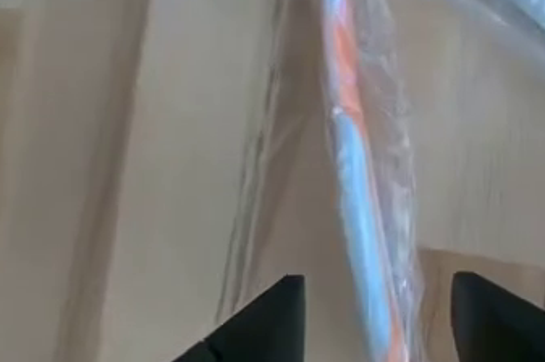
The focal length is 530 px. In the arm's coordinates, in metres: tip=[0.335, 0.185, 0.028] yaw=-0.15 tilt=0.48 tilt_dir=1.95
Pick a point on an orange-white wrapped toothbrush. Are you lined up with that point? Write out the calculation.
Orange-white wrapped toothbrush: pixel (359, 188)
Spot straight below the gripper: (406, 278)
Error right in the picture: about -0.012 m
Error up in the picture: about 0.024 m
Picture right, in the arm's axes = (cos(yaw), sin(yaw)) = (cos(-0.15), sin(-0.15)) = (0.989, -0.149)
Picture up, in the arm's axes = (-sin(yaw), cos(yaw)) = (0.149, 0.989)
Move = error right * picture right + error up * picture up = -0.012 * (0.989, -0.149) + 0.024 * (0.149, 0.989) = (-0.008, 0.026) m
Goal = tip + move = (0.335, 0.185) + (-0.008, 0.026) = (0.327, 0.211) m
Distance to move = sqrt((-0.008)^2 + 0.026^2) = 0.027 m
Lined up (within 0.02 m)? 0.027 >= 0.02, so no
